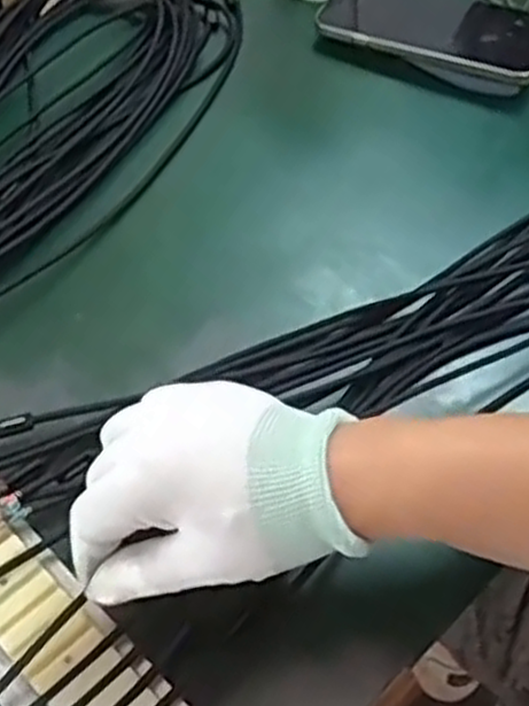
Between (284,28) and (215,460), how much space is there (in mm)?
416

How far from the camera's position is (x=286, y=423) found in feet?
1.122

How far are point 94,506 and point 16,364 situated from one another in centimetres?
15.7

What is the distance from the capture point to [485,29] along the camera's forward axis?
607 mm

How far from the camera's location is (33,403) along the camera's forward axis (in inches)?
17.75

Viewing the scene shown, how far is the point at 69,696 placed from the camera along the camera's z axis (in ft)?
1.163

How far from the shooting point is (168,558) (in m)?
0.333

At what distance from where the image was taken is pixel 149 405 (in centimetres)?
37.1

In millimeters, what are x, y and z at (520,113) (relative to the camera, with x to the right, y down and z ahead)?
(172, -161, 582)

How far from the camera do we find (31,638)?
369 mm

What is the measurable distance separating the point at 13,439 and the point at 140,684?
137 millimetres

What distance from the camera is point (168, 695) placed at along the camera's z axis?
0.355 m

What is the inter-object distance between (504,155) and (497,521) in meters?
0.337

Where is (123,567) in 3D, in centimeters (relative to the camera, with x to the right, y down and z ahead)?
(-5.6, 8.5, 34.2)

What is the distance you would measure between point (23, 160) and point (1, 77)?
0.088m

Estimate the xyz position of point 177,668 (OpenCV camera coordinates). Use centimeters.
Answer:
(-3.6, 13.2, 35.9)

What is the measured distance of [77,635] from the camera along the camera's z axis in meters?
0.368

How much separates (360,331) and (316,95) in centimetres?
22.0
